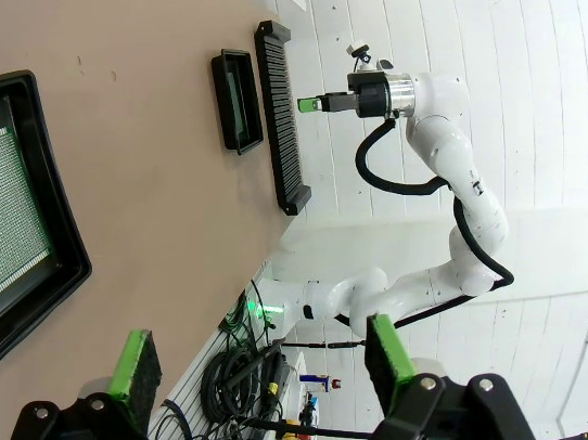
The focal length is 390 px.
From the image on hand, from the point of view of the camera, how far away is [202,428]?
80.3cm

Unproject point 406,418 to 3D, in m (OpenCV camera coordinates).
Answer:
(0.028, 0.048, 0.084)

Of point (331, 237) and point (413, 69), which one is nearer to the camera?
point (413, 69)

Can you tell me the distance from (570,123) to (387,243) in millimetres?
1248

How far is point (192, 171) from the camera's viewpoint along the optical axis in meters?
0.564

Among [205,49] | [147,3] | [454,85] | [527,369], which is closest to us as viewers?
[147,3]

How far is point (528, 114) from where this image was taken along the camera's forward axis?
1.778 metres

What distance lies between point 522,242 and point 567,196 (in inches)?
15.01

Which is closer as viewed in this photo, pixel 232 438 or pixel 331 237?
pixel 232 438

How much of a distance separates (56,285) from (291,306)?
0.881 metres

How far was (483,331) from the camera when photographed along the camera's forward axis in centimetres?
216.2

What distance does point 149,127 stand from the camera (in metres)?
0.457

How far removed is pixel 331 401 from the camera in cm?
252.1

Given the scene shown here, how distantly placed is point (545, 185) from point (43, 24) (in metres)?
2.253

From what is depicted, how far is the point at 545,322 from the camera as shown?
207.9 centimetres

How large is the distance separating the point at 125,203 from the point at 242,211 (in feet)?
1.135

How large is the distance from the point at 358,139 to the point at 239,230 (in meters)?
1.463

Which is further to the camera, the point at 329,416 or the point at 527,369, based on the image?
the point at 329,416

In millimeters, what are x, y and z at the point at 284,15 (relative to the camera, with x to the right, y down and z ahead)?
(-39, -1099, 1916)

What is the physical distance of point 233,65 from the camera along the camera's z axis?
71.0cm

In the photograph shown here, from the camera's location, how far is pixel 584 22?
1507 mm

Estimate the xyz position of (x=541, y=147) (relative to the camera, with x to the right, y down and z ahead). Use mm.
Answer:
(1344, -377, 1806)

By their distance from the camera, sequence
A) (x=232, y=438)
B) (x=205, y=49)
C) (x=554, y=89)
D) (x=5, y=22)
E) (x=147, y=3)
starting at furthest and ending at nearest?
(x=554, y=89)
(x=232, y=438)
(x=205, y=49)
(x=147, y=3)
(x=5, y=22)
